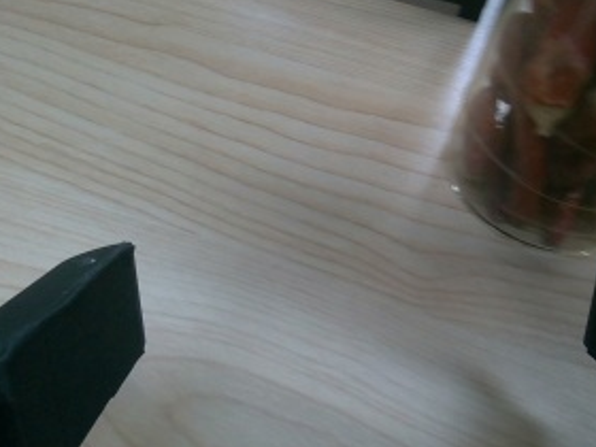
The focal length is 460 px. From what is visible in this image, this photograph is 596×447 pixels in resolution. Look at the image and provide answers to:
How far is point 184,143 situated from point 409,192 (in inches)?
2.92

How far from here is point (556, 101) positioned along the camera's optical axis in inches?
4.07

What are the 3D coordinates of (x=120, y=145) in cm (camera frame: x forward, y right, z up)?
(15.1, -5.7, 2.5)

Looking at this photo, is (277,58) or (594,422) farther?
(277,58)

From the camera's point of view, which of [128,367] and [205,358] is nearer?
[128,367]

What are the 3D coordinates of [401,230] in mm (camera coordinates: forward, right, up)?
(135, 31, -2)

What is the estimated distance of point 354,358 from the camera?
113mm

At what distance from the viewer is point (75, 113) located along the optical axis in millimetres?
159

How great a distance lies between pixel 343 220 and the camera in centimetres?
13.7

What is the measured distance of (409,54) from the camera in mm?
185

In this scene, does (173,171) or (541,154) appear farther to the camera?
(173,171)

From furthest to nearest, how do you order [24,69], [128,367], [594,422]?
[24,69]
[594,422]
[128,367]

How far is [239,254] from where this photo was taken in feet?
0.423

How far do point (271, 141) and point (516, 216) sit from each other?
79 mm

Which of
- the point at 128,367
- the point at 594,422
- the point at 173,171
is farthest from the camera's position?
the point at 173,171

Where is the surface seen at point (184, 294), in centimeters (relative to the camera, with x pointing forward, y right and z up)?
(12.1, -2.9, -1.9)

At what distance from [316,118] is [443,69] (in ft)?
0.197

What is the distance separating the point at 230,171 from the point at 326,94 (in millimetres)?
49

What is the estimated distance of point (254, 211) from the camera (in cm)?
13.7

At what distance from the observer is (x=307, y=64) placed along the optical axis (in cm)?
17.9

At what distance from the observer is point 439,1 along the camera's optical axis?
0.209 metres

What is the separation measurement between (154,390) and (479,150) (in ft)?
0.346

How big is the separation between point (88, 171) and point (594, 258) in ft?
0.506
